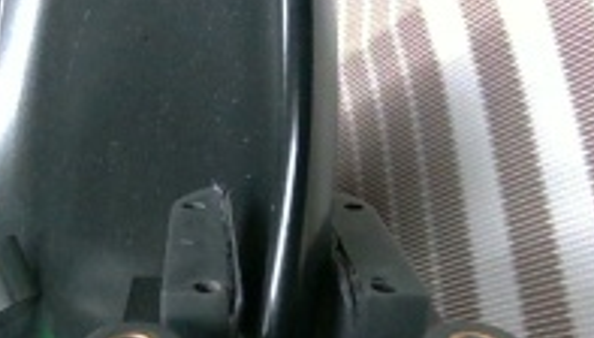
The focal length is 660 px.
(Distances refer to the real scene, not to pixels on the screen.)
Question: What is the Euclidean distance between the spot at [128, 258] and the spot at [583, 327]? Roughly is fine.
Answer: 11 cm

Question: When you look at this photo, can you tell me which of the two, the spot at [185, 128] or the spot at [387, 185], is positioned farther away from the camera that took it?
Answer: the spot at [387, 185]

Question: What's the range from the camera to the spot at [182, 101]? Roughly is fine.
Answer: 16 cm

Question: How far away from the viewer does the spot at [511, 119] sit? Roughly is fine.
Answer: 18 cm

Question: Under 36 cm from the camera, the spot at [583, 327]? True or false?
Answer: true

Question: Work out how far the spot at [91, 303] is from the camera's viewpoint. Roughly is fine.
Answer: 19 cm

Question: What's the camera depth reading for the spot at [128, 258]? Roughly is fine.
Answer: 18 cm

Question: Could you work out the distance between the spot at [182, 101] and the spot at [387, 185]? Roughly is fine.
Answer: 8 cm

